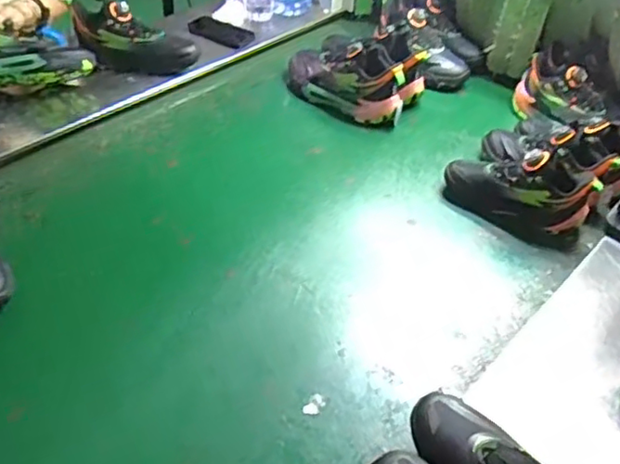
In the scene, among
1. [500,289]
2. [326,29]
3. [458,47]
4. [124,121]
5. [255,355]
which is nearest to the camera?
[255,355]

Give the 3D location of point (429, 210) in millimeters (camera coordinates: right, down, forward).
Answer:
(202, -37, 1068)

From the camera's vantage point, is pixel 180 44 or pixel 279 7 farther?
pixel 279 7

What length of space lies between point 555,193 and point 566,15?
449 mm

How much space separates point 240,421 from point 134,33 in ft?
2.669

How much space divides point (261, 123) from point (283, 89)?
0.134 metres

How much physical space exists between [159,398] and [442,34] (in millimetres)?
1049

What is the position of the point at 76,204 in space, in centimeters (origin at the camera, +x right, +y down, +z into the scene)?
(-38.8, -4.5, 104.5)

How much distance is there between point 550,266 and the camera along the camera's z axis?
996mm

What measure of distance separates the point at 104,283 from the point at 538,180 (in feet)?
2.267

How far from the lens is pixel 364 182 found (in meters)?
1.143

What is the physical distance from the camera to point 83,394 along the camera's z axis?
78.4 centimetres

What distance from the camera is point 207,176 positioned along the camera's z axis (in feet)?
3.660

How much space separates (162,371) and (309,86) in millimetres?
693

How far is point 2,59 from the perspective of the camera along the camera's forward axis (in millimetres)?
1125

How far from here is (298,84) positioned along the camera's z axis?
51.64 inches

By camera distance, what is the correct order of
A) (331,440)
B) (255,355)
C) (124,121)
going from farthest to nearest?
(124,121) → (255,355) → (331,440)

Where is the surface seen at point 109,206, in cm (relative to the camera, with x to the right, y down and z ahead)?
(-33.4, -4.3, 105.0)

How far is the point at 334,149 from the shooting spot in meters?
1.213

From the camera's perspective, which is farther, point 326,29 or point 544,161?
point 326,29

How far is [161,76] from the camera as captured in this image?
129.0 cm

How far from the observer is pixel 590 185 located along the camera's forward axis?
38.78 inches

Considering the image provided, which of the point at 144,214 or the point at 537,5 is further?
the point at 537,5
